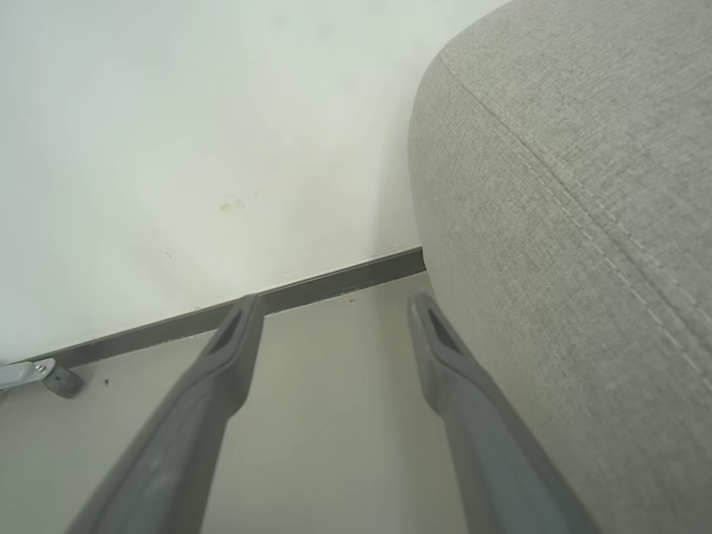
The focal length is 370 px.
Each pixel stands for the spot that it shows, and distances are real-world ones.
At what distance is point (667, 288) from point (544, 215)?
0.167ft

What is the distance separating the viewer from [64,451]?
0.530 metres

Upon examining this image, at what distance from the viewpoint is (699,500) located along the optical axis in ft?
0.228

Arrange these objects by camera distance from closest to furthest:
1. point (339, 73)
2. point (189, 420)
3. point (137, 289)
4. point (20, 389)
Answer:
point (189, 420) < point (339, 73) < point (137, 289) < point (20, 389)

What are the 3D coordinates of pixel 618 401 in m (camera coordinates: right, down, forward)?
(0.069, 0.035, 0.091)

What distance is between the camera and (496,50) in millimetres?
219

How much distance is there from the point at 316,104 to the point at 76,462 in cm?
61.8

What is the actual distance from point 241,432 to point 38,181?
405 millimetres

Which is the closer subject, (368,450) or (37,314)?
(368,450)

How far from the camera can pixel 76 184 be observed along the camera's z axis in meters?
0.439

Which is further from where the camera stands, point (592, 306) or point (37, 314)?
point (37, 314)

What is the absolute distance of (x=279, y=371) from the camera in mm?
524

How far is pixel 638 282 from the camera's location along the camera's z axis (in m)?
0.096

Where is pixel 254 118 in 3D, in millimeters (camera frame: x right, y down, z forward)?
(-110, -162, 403)

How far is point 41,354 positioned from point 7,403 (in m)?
0.137

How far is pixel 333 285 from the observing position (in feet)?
1.882

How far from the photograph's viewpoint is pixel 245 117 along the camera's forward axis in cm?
40.3

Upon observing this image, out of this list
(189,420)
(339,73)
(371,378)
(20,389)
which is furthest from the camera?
(20,389)

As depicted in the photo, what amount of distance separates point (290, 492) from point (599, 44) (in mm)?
461

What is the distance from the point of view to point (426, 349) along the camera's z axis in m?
0.088

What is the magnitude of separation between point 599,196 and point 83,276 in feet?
2.114

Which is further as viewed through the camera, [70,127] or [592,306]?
[70,127]

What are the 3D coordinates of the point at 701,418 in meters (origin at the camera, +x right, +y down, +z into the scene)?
(0.075, 0.033, 0.074)
